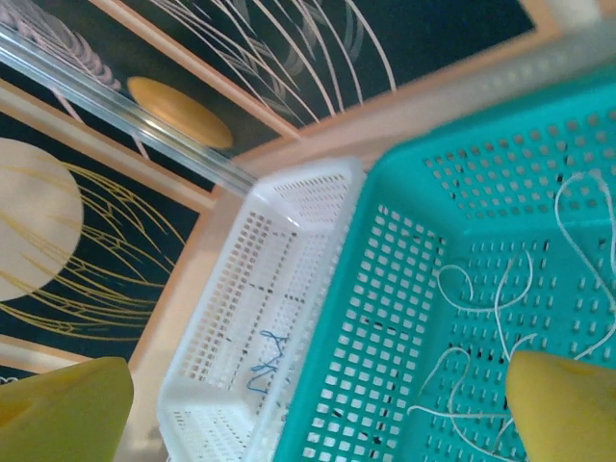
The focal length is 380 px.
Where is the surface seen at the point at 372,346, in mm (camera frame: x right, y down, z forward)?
(53, 91, 309)

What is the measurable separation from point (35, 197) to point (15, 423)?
26.18 inches

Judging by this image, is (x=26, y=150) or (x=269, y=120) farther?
(x=26, y=150)

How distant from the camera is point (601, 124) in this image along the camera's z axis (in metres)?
0.215

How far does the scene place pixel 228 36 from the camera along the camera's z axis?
0.376m

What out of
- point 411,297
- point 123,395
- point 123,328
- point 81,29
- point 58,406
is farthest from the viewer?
point 123,328

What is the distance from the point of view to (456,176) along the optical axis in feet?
1.011

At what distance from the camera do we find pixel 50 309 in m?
0.613

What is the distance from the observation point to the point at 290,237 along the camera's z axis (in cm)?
58.4

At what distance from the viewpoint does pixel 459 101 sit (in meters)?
0.331

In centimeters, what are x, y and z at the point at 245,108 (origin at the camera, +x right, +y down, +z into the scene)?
(-8.2, -16.9, 50.5)

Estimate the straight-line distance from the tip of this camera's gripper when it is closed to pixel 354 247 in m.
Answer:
0.227

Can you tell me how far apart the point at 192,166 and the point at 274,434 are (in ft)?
1.769

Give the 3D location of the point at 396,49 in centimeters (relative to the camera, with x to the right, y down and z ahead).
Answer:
(7.3, -15.2, 31.0)

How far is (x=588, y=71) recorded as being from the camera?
10.20 inches

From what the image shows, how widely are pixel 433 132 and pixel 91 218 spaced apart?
0.582m

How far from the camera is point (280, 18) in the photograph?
32.7 cm

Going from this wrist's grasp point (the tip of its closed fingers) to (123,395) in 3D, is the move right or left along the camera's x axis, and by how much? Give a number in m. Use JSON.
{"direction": "left", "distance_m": 0.046}

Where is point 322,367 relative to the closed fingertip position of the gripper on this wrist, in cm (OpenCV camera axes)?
(1.0, 6.6, 19.7)

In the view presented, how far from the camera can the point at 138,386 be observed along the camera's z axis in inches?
26.89

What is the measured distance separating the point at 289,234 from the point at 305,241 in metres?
0.028

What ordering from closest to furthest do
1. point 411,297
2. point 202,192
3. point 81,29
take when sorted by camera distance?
point 411,297
point 81,29
point 202,192

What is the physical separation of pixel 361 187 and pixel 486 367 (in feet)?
0.590

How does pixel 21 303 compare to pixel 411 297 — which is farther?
pixel 21 303

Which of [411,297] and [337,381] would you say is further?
[411,297]

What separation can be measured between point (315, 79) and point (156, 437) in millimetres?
683

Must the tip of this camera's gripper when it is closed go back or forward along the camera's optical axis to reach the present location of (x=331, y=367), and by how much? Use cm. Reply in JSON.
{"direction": "forward", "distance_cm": 20.0}
